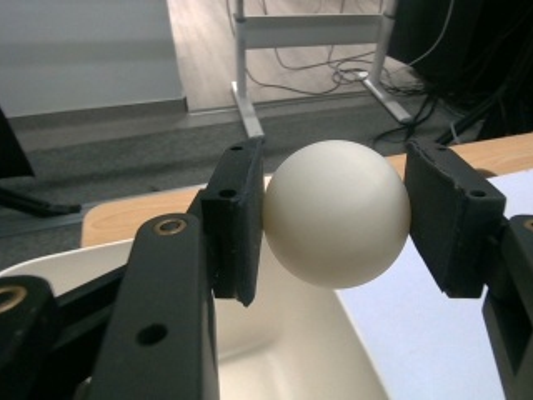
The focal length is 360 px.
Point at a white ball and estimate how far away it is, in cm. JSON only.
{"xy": [337, 200], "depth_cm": 10.3}
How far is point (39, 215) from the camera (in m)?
1.247
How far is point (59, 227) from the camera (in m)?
1.248
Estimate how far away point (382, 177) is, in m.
0.110
